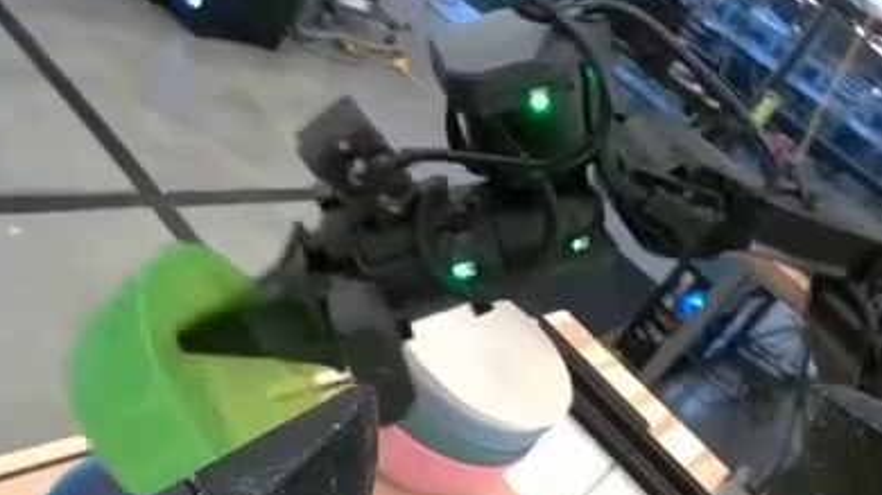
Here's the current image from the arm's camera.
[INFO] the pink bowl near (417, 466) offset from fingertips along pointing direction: 34.3 cm
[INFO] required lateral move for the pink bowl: left
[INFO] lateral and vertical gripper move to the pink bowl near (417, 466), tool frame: left: 8.9 cm, down: 23.5 cm
